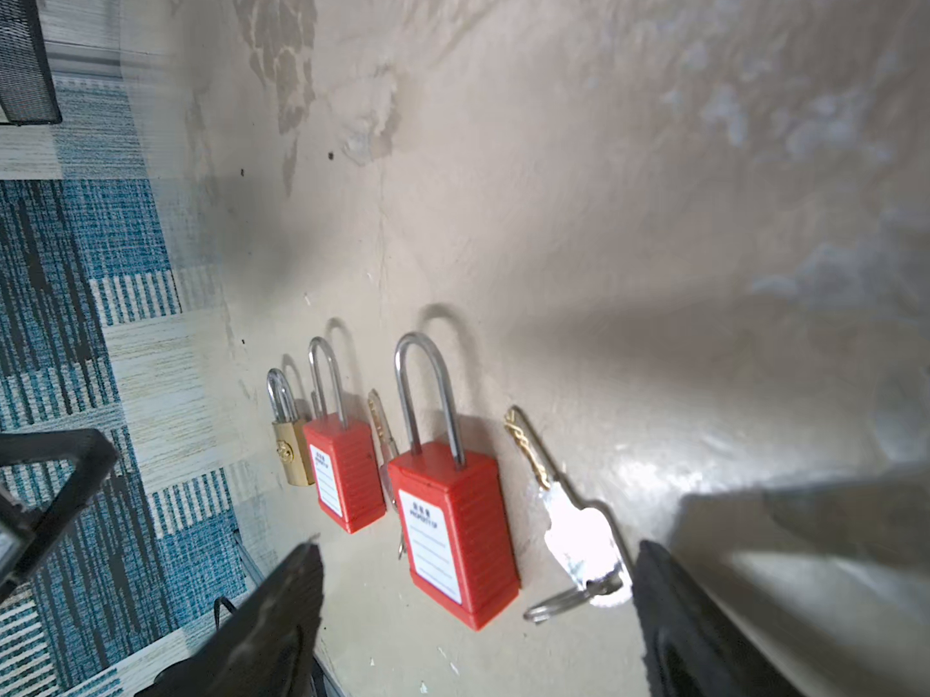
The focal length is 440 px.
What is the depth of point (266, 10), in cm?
20.2
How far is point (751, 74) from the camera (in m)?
0.069
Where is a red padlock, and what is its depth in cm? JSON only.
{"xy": [444, 480], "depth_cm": 13.3}
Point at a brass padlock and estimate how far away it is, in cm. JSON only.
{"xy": [289, 425], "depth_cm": 27.3}
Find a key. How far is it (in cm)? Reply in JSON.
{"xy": [582, 541], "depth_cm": 11.8}
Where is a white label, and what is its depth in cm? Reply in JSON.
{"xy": [324, 469], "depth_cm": 21.5}
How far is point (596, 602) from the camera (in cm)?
12.0
